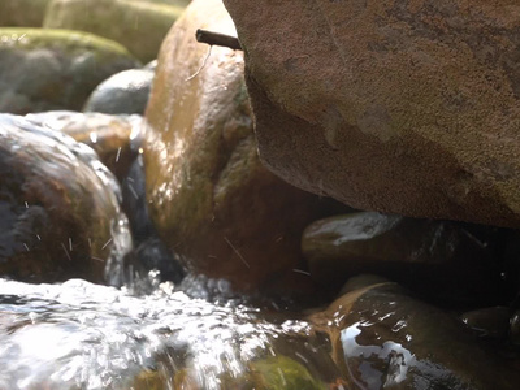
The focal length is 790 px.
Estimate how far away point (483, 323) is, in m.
3.361
